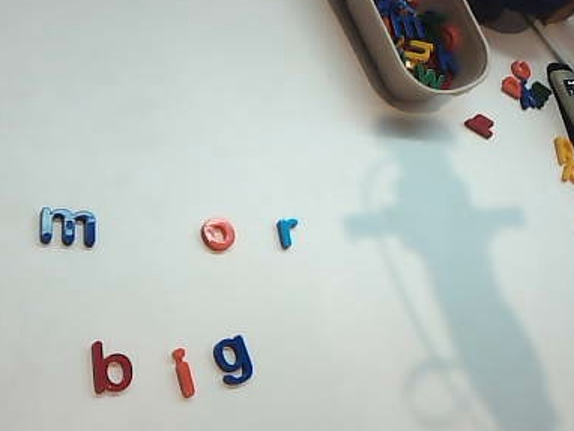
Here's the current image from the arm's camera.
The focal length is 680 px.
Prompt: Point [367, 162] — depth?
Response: 59.9 cm

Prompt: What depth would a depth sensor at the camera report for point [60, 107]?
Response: 48.9 cm

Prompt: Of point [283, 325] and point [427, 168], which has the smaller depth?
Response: point [283, 325]

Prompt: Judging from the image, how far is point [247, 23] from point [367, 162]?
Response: 15.8 cm

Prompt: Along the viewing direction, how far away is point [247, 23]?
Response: 60.2 cm

